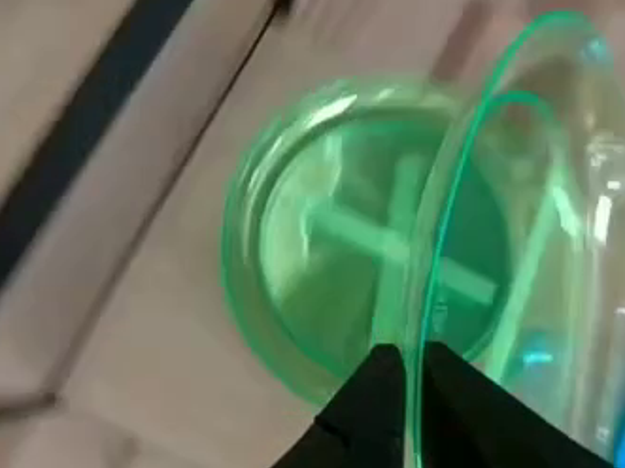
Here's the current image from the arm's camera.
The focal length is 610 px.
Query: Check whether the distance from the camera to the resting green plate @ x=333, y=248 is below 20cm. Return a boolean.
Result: false
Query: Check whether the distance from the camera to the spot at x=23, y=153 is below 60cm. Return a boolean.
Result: true
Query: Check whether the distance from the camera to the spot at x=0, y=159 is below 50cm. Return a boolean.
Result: true
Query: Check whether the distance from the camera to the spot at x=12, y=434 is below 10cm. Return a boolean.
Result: false
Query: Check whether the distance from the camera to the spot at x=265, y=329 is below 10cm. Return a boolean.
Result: false
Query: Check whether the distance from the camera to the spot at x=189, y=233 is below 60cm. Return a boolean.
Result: true
